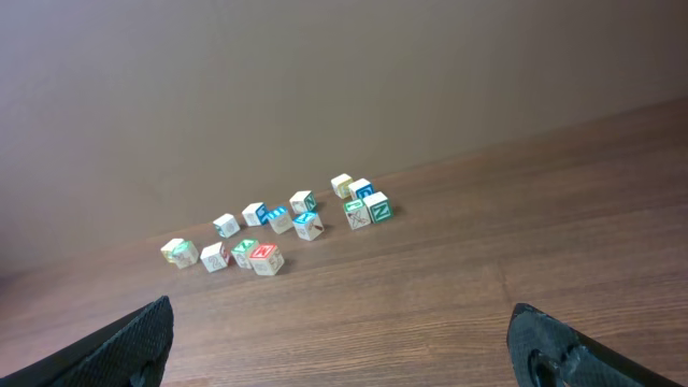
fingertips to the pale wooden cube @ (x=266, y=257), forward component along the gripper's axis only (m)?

0.304 metres

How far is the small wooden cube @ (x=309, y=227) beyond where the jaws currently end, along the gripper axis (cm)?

36.5 centimetres

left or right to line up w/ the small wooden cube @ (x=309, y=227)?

Left

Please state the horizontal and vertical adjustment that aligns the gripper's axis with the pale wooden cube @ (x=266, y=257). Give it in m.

Left by 0.099 metres and down by 0.193 metres

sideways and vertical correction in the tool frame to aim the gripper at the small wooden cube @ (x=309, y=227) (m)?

Left by 0.048 metres and down by 0.183 metres

